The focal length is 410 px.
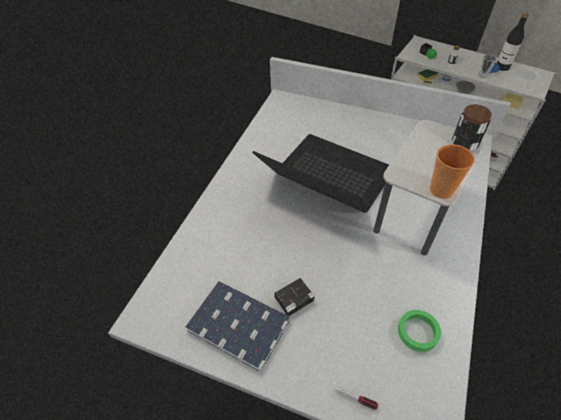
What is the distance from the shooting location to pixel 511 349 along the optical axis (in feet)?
6.469

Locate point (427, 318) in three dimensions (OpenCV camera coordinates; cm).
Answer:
(37.4, 27.6, 105.4)

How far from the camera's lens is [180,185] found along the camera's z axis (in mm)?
2697

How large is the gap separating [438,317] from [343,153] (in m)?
0.644

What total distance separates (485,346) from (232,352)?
1501mm

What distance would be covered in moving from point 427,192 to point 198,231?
2.203 ft

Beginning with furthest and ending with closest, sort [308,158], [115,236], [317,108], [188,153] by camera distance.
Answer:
1. [188,153]
2. [115,236]
3. [317,108]
4. [308,158]

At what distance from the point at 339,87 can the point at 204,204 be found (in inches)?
28.32

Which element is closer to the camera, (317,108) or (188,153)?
(317,108)

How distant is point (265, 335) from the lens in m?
1.029

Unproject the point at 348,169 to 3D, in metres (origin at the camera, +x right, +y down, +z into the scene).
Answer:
(0.232, -0.139, 1.413)

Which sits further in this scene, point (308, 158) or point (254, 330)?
point (308, 158)

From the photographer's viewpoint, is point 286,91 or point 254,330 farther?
point 286,91

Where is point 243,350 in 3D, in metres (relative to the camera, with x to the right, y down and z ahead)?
(-0.091, 0.342, 1.006)

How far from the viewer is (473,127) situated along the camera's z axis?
1.055 m

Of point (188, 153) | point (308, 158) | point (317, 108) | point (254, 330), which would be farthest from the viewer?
point (188, 153)

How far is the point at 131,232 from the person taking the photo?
8.078ft

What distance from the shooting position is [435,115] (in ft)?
5.098

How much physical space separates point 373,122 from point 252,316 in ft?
3.004

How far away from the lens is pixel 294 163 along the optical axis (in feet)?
4.716

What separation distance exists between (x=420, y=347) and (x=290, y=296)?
0.341 meters

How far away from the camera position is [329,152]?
1468mm

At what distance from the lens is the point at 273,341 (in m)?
1.019
